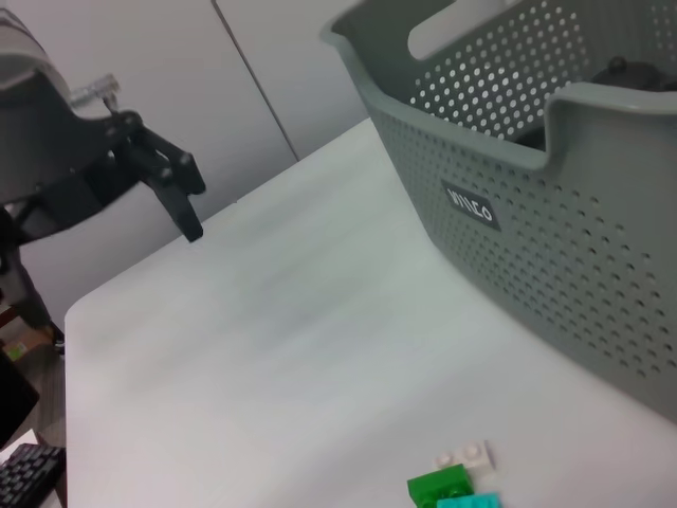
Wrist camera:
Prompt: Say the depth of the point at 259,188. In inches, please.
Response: Estimated at 31 in.

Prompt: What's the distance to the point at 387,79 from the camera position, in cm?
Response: The depth is 51 cm.

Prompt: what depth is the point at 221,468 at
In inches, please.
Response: I'd say 17 in.

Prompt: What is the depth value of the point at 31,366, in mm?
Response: About 2471 mm from the camera.

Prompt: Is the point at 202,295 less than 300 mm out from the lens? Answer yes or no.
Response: No

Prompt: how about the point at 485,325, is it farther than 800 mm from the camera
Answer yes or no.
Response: No

